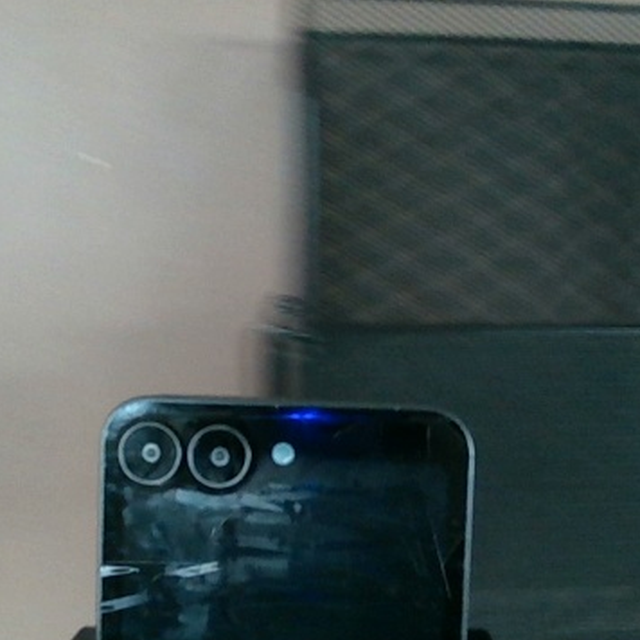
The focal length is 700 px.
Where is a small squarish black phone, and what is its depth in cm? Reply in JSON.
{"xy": [284, 554], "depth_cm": 14.5}
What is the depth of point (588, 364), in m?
0.41
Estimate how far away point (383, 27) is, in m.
0.36
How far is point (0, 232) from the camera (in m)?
0.37
